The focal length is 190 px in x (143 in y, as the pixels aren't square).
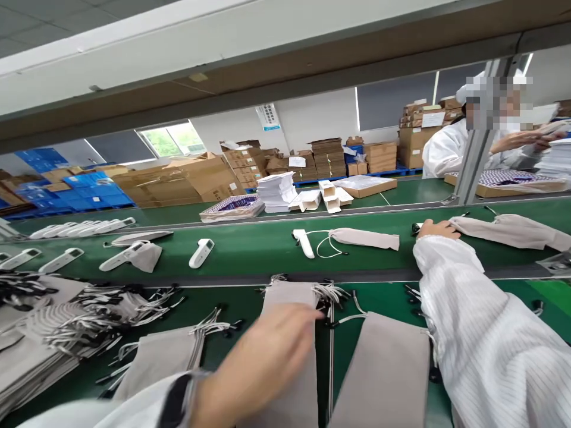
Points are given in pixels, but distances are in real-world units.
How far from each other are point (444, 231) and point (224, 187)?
4.669 feet

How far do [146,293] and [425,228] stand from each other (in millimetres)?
684

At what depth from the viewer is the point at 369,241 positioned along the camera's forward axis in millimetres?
437

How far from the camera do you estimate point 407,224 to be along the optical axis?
1.685ft

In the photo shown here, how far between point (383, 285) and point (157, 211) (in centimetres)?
150.8

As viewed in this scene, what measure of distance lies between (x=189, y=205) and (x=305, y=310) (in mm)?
1318

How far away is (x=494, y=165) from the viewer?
736 mm

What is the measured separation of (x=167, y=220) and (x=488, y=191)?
1676mm

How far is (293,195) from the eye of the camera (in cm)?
81.1

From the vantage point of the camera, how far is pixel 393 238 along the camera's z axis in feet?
1.412

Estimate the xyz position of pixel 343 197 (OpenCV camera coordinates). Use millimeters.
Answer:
(224, -85, 678)

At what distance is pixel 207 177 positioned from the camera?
4.352 feet

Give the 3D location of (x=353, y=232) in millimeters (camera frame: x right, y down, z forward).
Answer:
(186, 67, 476)

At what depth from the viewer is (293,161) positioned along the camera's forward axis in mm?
3160

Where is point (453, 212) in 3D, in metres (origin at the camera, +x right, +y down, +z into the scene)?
(0.579, -0.009, 0.548)

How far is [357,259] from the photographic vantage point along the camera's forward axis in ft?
1.376

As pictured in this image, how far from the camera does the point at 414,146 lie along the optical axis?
260.3 cm

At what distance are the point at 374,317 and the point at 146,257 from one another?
0.645 m
